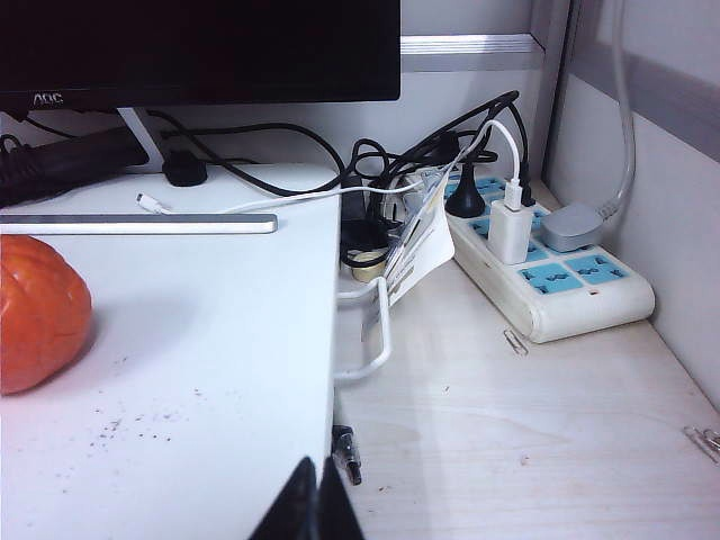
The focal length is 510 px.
1. What is the depth value of the spot at <57, 309> in inches? Answer in a sentence.
The range from the camera to the spot at <57, 309> is 9.4 inches.
2. Can you measure the orange at pixel <39, 309> to the power strip at pixel <551, 271> in inches? Answer in a sentence.
A string stretched from the orange at pixel <39, 309> to the power strip at pixel <551, 271> would measure 12.7 inches.
3. Taking depth into account, what's the distance between the spot at <245, 134> and the spot at <431, 359> in inches? Answer in a sentence.
The direct distance between the spot at <245, 134> and the spot at <431, 359> works out to 13.6 inches.
4. For this photo, is the orange at pixel <39, 309> or the spot at <245, 134> closer to the camera? Answer in a sentence.
Looking at the orange at pixel <39, 309> and the spot at <245, 134>, the camera sits closer to the orange at pixel <39, 309>.
5. i need the depth for the power strip at pixel <551, 271>
Measure in inches. Answer in a sentence.
The power strip at pixel <551, 271> appears at a camera distance of 15.0 inches.
